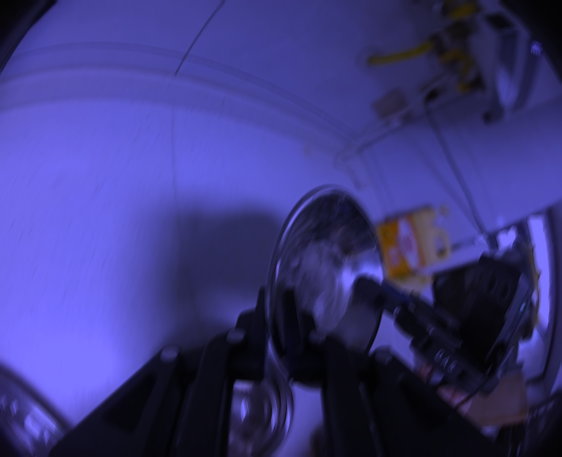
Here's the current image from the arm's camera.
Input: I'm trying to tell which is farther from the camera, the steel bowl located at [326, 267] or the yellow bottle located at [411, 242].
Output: The yellow bottle
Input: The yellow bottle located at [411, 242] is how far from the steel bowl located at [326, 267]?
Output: 421 mm
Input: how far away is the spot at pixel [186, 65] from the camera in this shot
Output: 222 mm
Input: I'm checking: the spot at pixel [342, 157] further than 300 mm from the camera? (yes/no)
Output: Yes
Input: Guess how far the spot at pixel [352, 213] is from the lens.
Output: 168 mm
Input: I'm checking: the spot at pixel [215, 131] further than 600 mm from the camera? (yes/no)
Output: No
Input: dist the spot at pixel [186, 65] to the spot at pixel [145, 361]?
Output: 388 mm
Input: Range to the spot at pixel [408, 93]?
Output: 361 mm
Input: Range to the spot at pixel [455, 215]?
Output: 432 mm
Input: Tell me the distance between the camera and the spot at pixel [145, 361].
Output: 167 mm
